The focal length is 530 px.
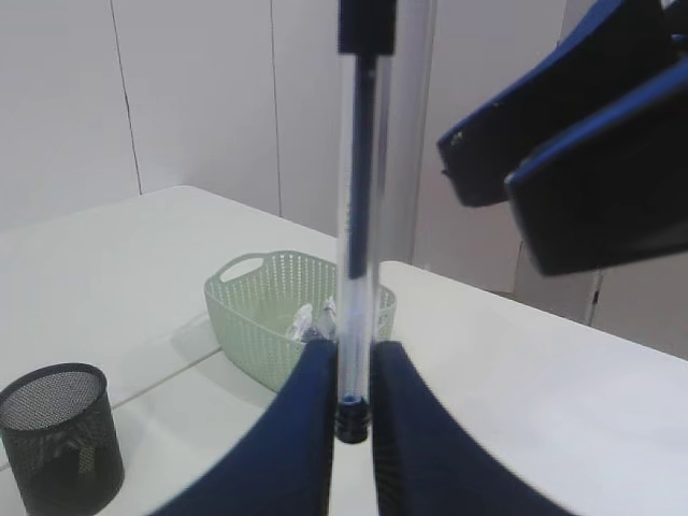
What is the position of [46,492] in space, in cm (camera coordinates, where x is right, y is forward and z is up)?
(-23.5, 42.0, -19.9)

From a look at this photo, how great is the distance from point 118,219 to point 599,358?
2.891ft

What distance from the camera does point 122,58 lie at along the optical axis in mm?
1088

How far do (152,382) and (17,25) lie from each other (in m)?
0.723

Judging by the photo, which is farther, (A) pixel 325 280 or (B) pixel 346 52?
(A) pixel 325 280

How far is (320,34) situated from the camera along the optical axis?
1483 mm

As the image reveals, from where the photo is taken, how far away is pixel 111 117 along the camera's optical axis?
1106 mm

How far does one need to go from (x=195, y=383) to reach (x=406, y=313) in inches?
11.77

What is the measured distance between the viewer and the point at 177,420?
1.796 ft

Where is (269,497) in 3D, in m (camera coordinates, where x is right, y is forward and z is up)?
(-0.009, 0.065, -0.031)

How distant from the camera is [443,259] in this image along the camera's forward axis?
7.034 ft

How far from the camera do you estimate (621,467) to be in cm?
49.6

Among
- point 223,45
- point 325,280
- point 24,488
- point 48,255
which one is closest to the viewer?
point 24,488

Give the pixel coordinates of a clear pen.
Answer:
(355, 215)

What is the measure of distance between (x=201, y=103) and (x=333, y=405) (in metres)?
1.253

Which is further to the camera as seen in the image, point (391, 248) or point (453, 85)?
point (391, 248)

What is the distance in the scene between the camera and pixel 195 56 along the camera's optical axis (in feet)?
3.970

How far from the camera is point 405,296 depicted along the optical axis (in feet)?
2.591
